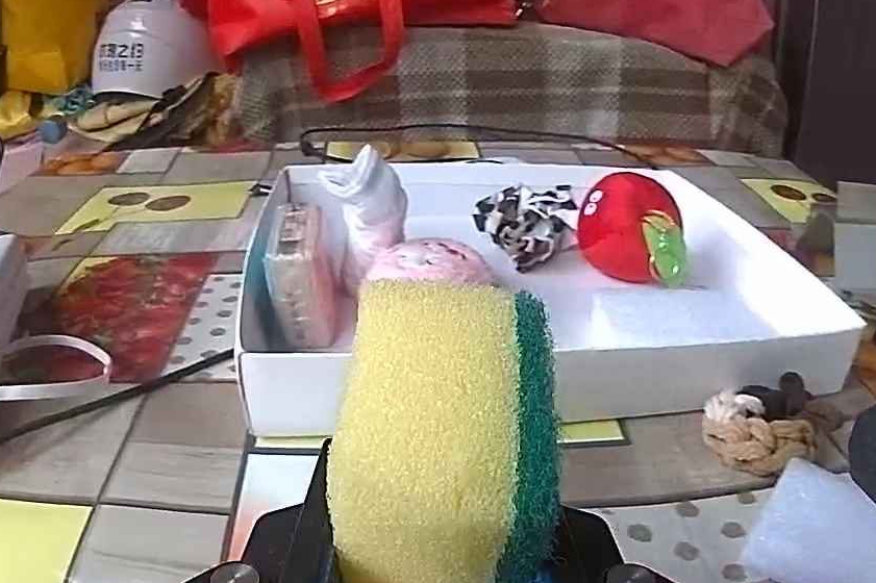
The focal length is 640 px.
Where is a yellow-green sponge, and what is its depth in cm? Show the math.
Location: (444, 447)
Edges: (328, 467), (557, 467)
Span in the image = 557 − 328 = 229 px
Physical span ≈ 2.9 cm
Depth = focal length × physical span / span in the image = 640 × 2.9 / 229 = 8.1 cm
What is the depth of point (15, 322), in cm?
32.2
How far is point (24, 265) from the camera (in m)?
0.349
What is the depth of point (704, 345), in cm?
25.1
